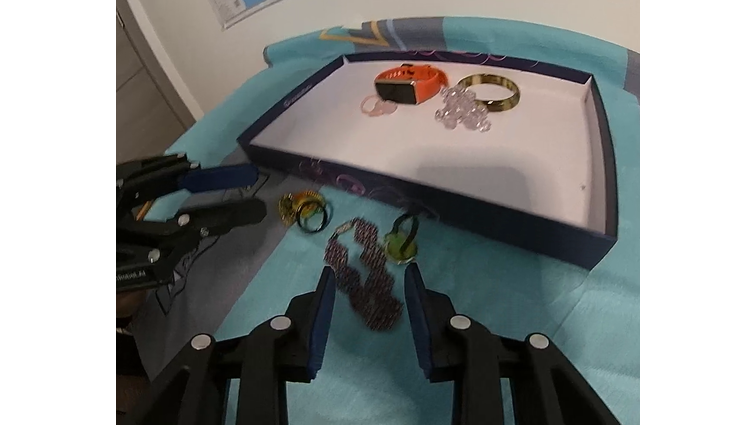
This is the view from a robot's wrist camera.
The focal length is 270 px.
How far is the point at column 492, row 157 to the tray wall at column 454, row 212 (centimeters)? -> roughly 6.7 centimeters
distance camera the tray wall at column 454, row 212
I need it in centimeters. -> Around 13.4 centimeters.
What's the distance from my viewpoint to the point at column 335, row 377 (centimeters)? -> It's roughly 11.2 centimeters from the lens.
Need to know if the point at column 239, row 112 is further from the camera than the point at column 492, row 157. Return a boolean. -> True
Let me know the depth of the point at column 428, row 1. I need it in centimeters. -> Depth: 28.5 centimeters.
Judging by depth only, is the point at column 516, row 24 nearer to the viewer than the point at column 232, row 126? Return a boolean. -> True
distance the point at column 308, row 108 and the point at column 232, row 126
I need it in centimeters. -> 14.4 centimeters
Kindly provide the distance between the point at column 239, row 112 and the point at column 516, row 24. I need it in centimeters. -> Close to 42.0 centimeters.
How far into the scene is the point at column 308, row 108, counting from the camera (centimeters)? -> 27.2 centimeters or so.
